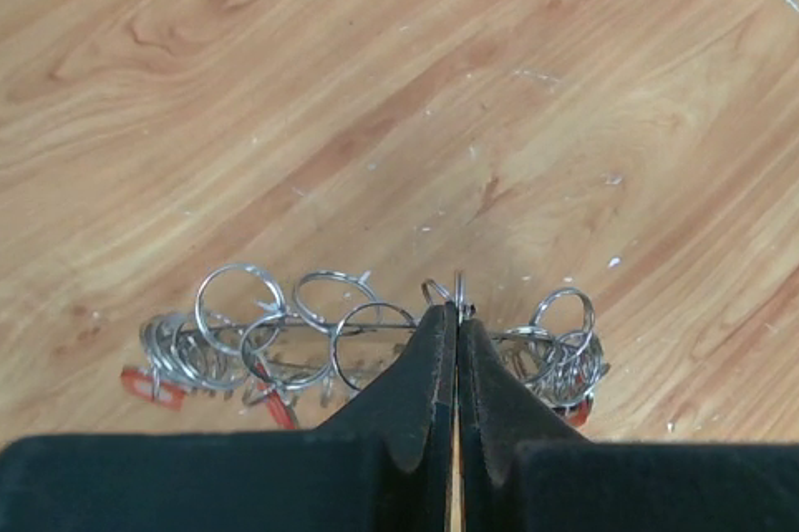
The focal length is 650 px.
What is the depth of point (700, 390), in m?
0.326
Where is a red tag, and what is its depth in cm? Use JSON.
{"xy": [138, 383], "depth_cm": 28.3}
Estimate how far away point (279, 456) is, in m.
0.034
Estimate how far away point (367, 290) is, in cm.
30.6
